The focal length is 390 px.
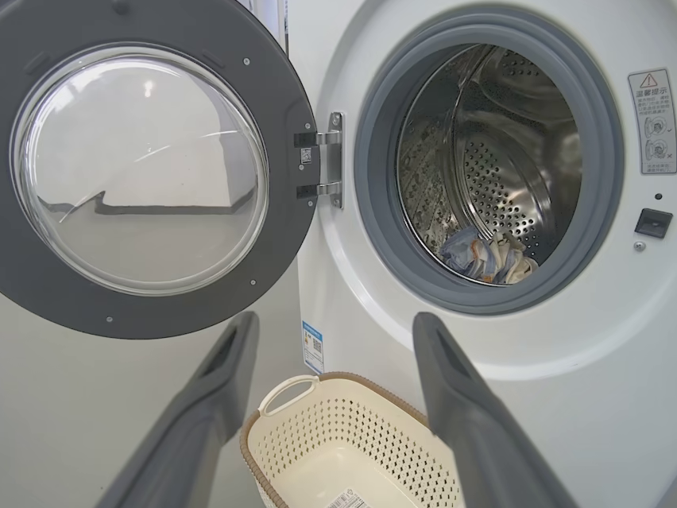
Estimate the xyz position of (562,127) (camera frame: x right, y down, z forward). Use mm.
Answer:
(358, -203, 635)

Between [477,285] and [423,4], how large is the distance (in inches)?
12.99

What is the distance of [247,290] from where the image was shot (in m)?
0.56

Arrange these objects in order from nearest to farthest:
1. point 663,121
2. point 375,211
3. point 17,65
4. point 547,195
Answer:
point 663,121 → point 17,65 → point 375,211 → point 547,195

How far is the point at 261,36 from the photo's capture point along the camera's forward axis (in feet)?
1.48

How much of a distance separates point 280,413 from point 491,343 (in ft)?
1.00

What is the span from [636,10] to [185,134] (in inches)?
16.17

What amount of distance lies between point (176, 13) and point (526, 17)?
1.129 feet

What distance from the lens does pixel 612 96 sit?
1.031 feet

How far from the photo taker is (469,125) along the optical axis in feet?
2.38

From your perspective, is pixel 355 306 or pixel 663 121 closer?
pixel 663 121

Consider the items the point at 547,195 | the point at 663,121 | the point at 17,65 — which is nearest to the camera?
the point at 663,121

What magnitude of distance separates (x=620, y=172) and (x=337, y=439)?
1.738ft

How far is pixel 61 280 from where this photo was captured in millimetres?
440

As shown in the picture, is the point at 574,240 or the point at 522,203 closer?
the point at 574,240

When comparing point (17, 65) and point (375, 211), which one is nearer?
point (17, 65)

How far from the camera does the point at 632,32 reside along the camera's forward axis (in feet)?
0.95

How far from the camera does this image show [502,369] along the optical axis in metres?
0.46

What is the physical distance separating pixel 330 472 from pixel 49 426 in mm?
512

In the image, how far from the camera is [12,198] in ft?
1.28

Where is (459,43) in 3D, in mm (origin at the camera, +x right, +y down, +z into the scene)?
(119, -208, 389)

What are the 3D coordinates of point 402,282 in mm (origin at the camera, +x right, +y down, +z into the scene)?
(89, 39, 550)

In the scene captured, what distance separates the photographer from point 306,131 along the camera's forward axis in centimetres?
52.3
